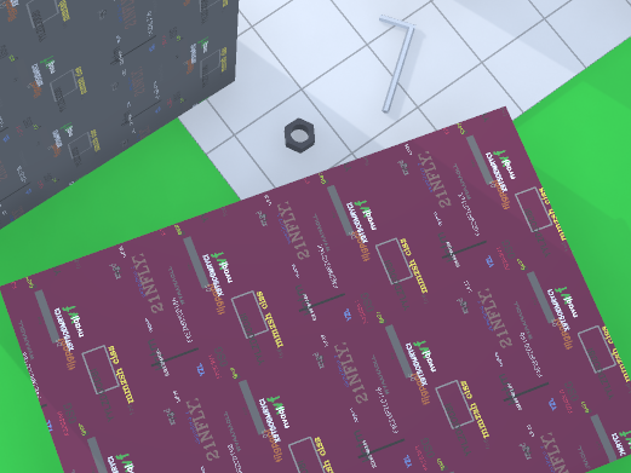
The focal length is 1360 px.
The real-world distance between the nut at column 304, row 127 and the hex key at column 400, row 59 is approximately 6 centimetres.
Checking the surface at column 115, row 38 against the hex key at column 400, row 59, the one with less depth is the surface at column 115, row 38.
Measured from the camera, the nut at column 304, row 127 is 61 centimetres away.
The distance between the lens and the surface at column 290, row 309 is 56 centimetres.
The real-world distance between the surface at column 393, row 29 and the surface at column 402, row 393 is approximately 18 centimetres.
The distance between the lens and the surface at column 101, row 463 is 54 centimetres.
